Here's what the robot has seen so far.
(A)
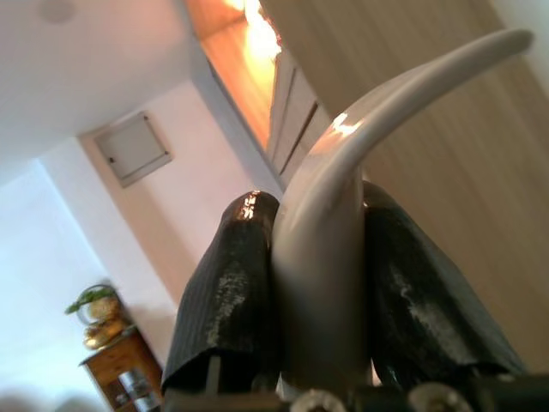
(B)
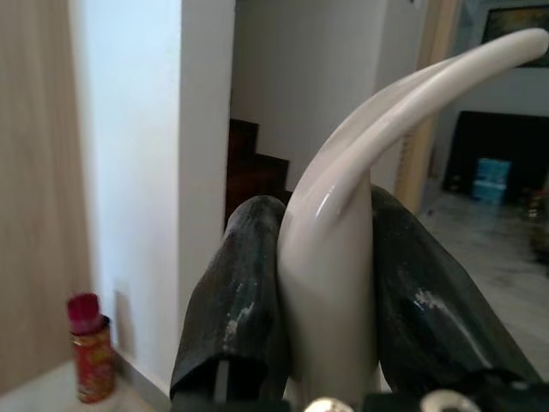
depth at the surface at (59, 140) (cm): 94
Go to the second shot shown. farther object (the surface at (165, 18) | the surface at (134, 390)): surface at (134, 390)
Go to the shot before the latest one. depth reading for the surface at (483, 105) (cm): 78
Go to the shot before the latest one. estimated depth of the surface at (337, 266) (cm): 6
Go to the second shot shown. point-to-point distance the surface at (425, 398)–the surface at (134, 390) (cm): 114
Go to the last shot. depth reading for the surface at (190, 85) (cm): 72
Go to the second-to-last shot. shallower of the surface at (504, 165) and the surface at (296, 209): surface at (296, 209)
